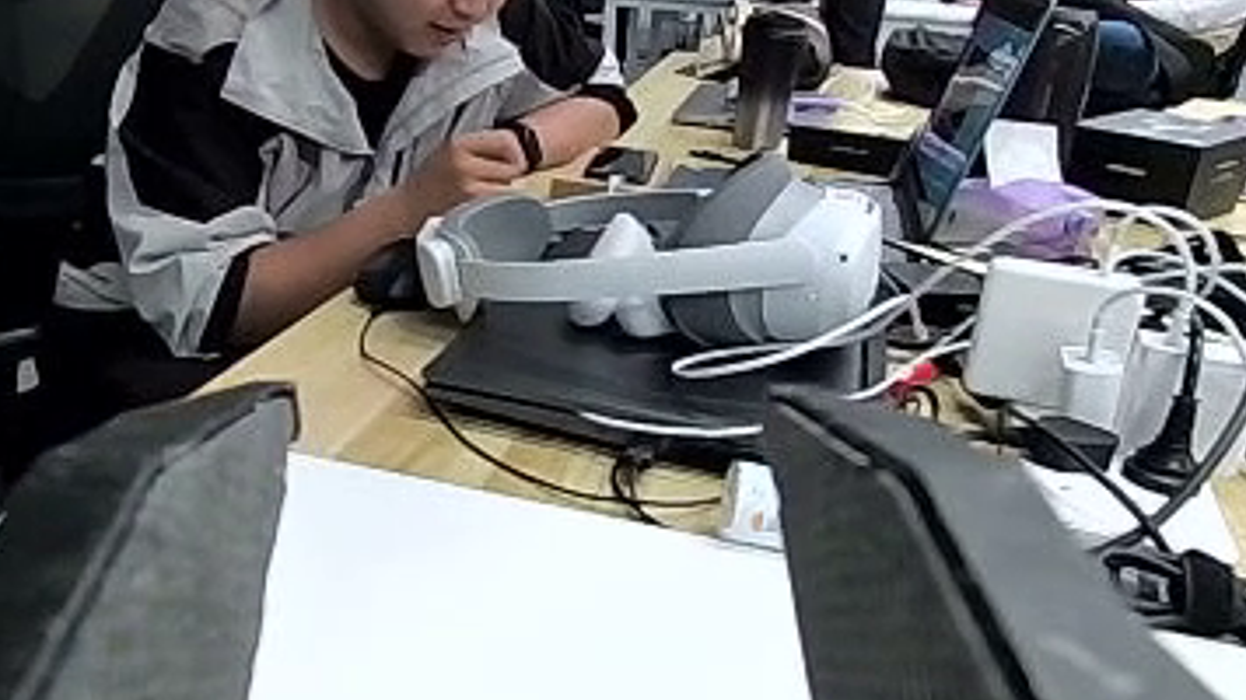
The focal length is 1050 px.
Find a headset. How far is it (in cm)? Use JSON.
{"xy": [754, 260], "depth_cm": 60.0}
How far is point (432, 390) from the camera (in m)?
0.59
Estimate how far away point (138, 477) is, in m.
0.07
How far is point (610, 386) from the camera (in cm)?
59.8
